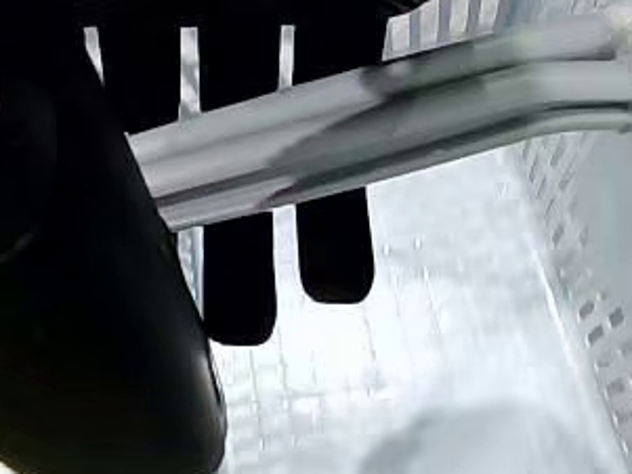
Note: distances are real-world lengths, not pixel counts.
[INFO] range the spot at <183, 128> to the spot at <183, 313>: 1.3 inches
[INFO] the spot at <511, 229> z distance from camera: 15.0 inches
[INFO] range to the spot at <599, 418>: 13.7 inches
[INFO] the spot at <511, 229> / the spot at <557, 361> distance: 2.9 inches
